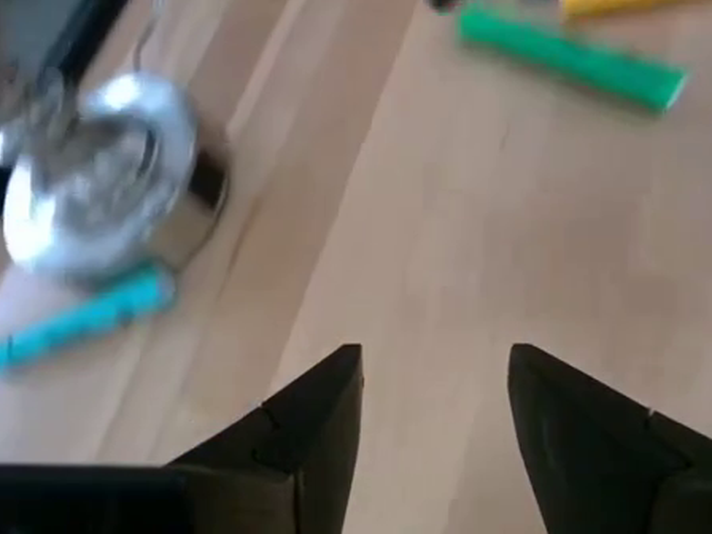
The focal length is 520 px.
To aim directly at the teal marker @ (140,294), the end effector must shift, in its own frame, down.
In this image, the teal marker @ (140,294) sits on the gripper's left.
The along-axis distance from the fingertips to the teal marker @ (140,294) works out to 14.8 centimeters.
